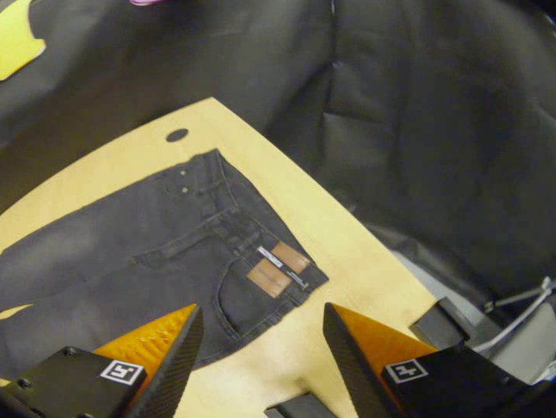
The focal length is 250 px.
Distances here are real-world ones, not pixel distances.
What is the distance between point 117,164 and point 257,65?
1.526ft

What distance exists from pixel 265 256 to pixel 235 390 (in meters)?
0.17

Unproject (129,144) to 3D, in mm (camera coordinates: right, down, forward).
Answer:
(-338, -167, 480)

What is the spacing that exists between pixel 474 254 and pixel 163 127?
1.22 metres

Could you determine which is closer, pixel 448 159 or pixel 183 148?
pixel 183 148

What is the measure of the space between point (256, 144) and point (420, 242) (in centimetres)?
91.4

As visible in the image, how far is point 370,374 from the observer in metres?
0.07

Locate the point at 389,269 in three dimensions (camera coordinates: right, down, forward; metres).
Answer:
(0.125, 0.076, 0.252)

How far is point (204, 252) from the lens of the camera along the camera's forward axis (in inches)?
11.05

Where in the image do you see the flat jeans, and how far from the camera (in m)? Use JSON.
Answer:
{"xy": [114, 265], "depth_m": 0.275}

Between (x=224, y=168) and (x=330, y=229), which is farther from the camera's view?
(x=224, y=168)

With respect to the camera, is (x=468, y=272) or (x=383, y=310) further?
(x=468, y=272)

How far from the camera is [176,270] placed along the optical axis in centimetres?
26.7

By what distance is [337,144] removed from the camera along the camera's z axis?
85.4cm

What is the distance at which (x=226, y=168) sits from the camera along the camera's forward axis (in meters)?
0.38

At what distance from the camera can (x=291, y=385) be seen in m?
0.17

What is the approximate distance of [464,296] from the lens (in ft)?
3.20

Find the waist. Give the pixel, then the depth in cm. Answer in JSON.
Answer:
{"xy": [270, 234], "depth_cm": 29.2}

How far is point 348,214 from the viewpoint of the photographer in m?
0.31
